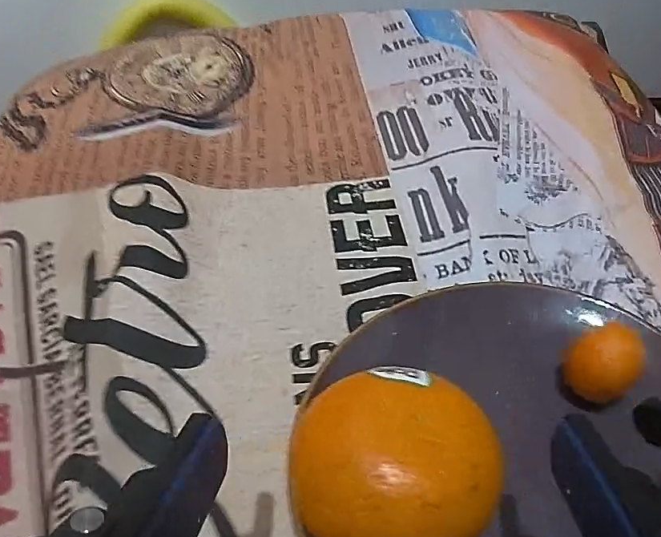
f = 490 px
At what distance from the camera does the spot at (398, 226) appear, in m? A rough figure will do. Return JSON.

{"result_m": 0.29}

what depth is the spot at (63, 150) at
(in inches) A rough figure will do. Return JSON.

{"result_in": 12}

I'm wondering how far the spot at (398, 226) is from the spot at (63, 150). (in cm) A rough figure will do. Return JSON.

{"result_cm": 24}

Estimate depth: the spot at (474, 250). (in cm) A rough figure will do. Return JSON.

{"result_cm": 27}

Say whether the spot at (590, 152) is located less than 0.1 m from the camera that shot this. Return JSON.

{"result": false}

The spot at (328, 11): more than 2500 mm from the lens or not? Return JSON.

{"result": false}

